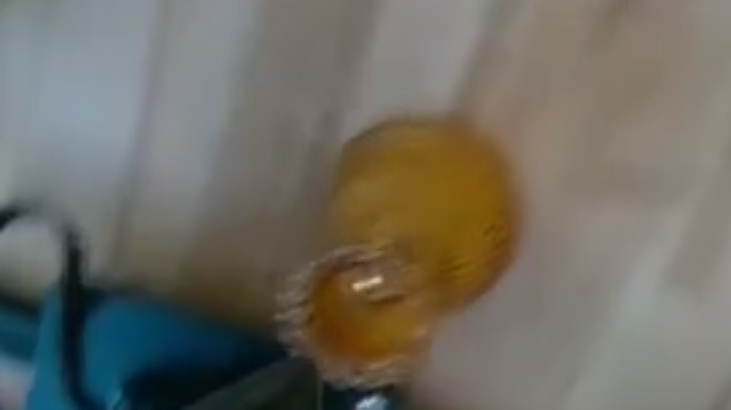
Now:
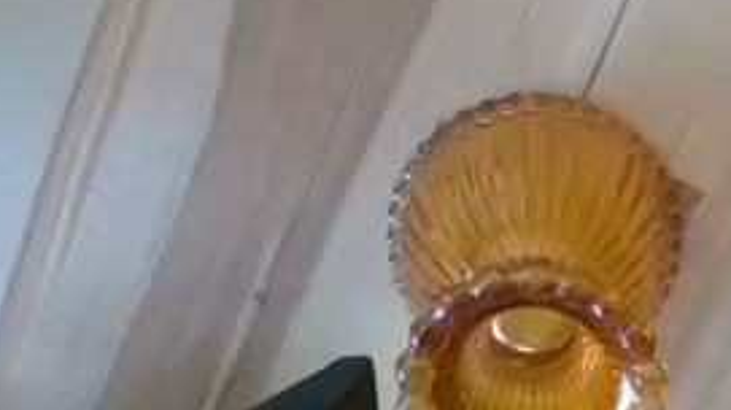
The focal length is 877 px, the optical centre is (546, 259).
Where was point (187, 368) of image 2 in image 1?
[276, 149]
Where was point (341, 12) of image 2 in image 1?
out of view
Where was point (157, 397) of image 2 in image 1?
[256, 175]
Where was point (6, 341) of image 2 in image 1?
[144, 142]
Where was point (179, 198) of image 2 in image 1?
[257, 17]
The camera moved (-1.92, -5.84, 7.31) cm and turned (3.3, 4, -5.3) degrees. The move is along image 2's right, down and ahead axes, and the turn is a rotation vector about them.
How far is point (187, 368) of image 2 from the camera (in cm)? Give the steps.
Same point in image 1: (276, 149)
Lens distortion: small
Without the rotation = (276, 149) rotated by (-3.3, -4, 5.3) degrees = (219, 170)
Parallax in y = 170 - 368 = -198 px
Pixels from centre = 170 - 259 = -89 px
Depth = (focal length * move down - pixels from centre * move ahead) / parallax = (877 * (-5.84) - (-89) * 7.31) / (-198) = (-5121.68 - (-650.59)) / (-198) = -4471.09 / (-198) = 22.6 cm
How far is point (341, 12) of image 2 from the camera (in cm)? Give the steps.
Same point in image 1: out of view, so can't triangulate
Estimated depth ~ 20.3 cm
